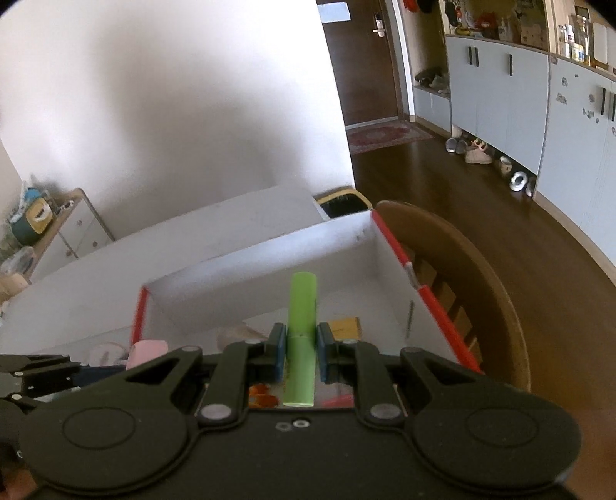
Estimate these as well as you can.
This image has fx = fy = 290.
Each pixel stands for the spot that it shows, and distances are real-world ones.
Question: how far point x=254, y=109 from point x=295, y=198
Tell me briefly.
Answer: Estimated: 24.0 in.

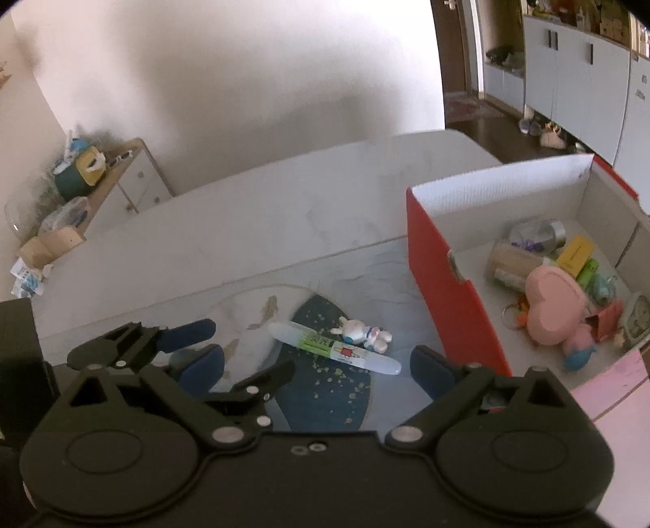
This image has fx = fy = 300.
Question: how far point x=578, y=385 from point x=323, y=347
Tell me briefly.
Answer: Estimated: 9.8 in.

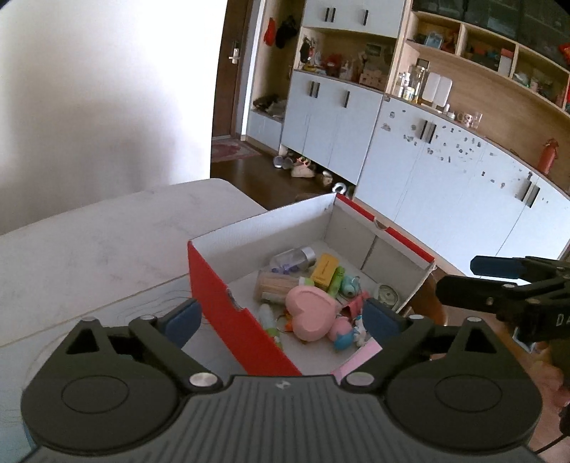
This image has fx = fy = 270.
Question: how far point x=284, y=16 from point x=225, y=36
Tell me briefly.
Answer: Estimated: 27.4 in.

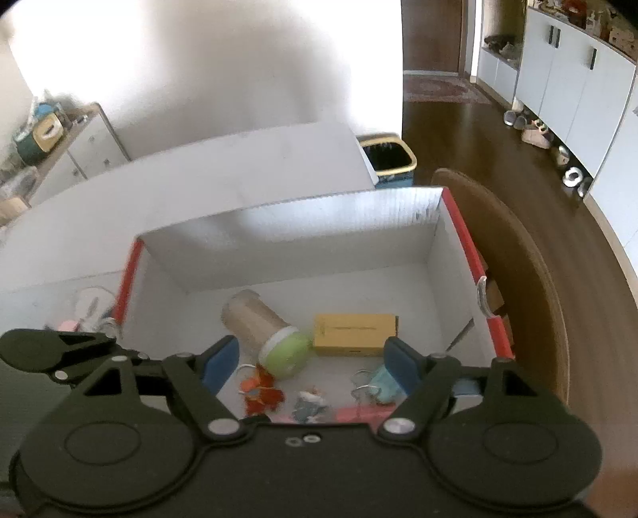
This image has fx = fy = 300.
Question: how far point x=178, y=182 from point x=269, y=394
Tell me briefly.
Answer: Estimated: 14.5 in.

